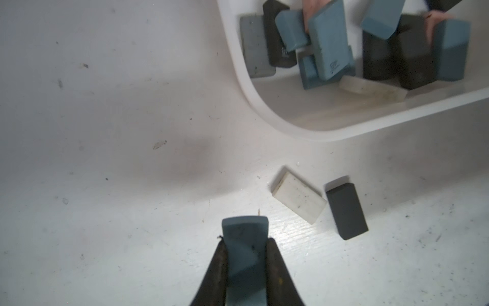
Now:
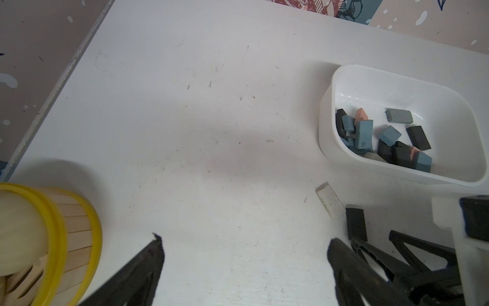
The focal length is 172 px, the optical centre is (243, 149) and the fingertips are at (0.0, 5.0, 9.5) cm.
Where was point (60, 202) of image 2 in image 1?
out of view
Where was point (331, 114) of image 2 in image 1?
[234, 56]
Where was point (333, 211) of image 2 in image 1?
[308, 214]
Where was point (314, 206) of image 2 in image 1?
[277, 214]
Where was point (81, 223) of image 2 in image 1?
out of view
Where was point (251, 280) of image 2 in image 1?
out of view
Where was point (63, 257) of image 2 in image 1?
out of view
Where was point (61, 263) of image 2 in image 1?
out of view
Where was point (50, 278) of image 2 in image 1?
out of view
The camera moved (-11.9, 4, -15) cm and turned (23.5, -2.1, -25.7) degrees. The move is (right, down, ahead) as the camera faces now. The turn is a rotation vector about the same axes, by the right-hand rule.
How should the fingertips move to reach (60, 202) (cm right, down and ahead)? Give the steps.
In image 1: out of view, so can't triangulate
Depth ~ 20.3 cm
Right of the camera ~ -21.7 cm
Down from the camera ~ 5.8 cm
Offset = (right, down, depth) - fingertips = (-21.7, 5.8, 20.3) - (0.0, 5.0, 9.5) = (-21.7, 0.8, 10.8) cm
Is that point where the fingertips would close? no
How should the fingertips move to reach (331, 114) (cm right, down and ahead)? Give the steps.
In image 1: (234, 56)
Lens distortion: small
Without the rotation = (234, 56) rotated by (-23.5, 2.1, 25.7) degrees = (263, 138)
Shift in x = 263 - 331 = -68 px
Pixels from centre = 263 - 243 = 20 px
Depth = (focal length * move right - pixels from centre * move ahead) / shift = (172 * (-11.9) - 20 * (-15)) / (-68) = (-2046.8 - (-300)) / (-68) = -1746.8 / (-68) = 25.7 cm
Right of the camera ~ 13.3 cm
Down from the camera ~ -4.9 cm
Offset = (right, down, depth) - fingertips = (13.3, -4.9, 25.7) - (0.0, 5.0, 9.5) = (13.3, -9.9, 16.2) cm
Is that point where the fingertips would close? no
